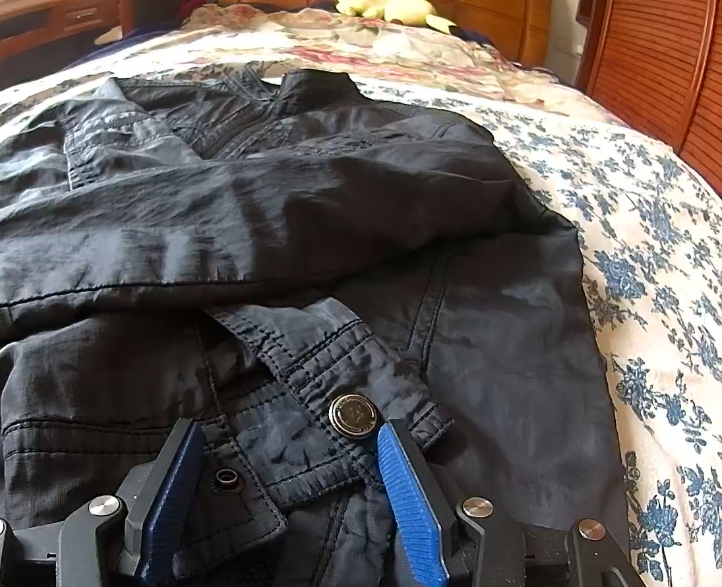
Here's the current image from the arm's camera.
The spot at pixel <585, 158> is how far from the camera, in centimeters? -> Somewhere near 48.3 cm.
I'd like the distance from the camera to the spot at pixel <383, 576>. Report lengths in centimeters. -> I'd estimate 9.0 cm.
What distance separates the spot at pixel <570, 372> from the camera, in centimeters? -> 15.8 cm.
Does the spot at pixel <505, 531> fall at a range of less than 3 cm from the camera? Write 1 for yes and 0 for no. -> 0
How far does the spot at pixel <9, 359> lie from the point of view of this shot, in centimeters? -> Around 8.7 cm.
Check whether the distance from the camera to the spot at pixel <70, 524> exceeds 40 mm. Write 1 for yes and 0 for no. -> 1
